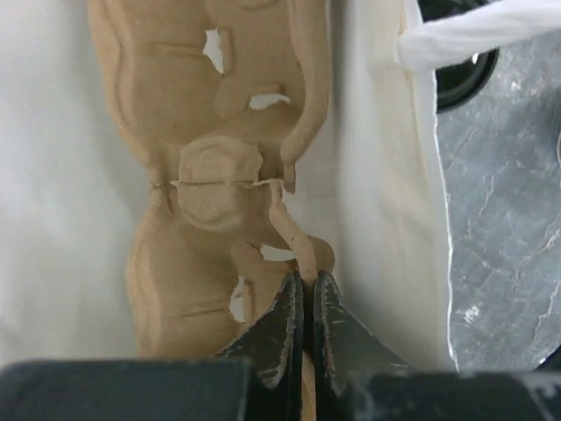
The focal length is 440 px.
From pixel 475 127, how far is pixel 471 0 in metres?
0.083

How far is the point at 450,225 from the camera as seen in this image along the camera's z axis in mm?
319

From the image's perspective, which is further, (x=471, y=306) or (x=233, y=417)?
(x=471, y=306)

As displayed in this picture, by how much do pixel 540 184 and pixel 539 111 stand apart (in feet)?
0.171

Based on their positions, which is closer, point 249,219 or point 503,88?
point 249,219

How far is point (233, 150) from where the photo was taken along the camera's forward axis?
0.134 meters

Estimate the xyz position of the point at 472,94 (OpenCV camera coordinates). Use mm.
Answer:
(132, -80, 294)

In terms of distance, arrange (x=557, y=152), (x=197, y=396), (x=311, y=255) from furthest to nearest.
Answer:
(x=557, y=152) → (x=311, y=255) → (x=197, y=396)

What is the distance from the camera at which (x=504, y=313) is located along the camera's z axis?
12.72 inches

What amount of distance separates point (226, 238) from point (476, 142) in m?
0.234

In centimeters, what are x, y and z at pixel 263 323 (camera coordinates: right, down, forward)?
(-0.4, 2.5, 9.9)

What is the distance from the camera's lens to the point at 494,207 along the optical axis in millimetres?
311

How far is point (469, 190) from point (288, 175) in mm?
222

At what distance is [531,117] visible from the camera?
296 mm

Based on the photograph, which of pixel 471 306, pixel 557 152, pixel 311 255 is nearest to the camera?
pixel 311 255

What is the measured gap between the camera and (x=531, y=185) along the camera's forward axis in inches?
11.95

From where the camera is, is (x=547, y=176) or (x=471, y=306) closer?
(x=547, y=176)

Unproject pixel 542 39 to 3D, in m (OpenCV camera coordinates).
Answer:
(0.178, -0.117, 0.286)

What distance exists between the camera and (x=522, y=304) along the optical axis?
319mm

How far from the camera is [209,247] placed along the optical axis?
0.146m

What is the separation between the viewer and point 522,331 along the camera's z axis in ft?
1.060

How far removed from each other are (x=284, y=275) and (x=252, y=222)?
20mm
